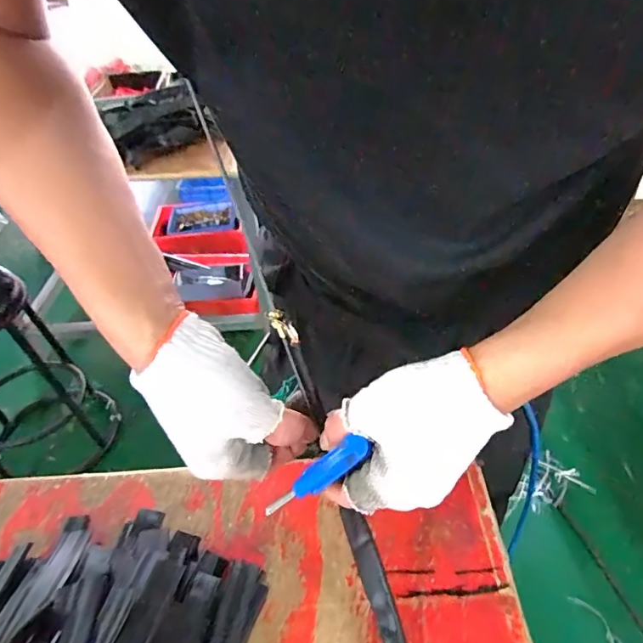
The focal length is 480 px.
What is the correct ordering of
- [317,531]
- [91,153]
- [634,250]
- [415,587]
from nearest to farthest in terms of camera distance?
[634,250], [91,153], [415,587], [317,531]

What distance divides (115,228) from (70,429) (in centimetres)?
133.1

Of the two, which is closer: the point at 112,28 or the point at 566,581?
the point at 566,581

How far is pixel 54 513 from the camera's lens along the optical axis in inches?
19.47

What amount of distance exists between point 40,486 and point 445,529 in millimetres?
432

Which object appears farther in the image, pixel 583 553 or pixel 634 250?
pixel 583 553

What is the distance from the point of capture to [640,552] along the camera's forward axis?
44.18 inches

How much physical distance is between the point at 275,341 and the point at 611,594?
102.4 centimetres

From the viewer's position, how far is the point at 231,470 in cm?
32.9

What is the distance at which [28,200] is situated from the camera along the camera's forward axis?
0.32 m

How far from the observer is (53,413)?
1.60m

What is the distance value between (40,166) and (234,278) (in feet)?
4.81

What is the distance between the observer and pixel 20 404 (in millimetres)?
1558

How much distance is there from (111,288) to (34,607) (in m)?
0.27

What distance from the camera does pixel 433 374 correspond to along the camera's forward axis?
30.0 cm

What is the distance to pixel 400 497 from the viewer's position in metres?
0.30

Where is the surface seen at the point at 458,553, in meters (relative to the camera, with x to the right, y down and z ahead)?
(0.127, 0.216, 0.423)

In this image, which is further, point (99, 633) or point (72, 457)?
point (72, 457)

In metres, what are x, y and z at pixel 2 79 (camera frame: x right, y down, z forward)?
(-0.187, -0.140, 0.313)

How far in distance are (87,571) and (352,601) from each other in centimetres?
22.1

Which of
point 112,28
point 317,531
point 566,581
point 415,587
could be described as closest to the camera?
point 415,587

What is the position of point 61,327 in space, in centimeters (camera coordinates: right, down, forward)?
(-92.4, 3.8, 180.0)

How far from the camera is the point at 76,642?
342 mm
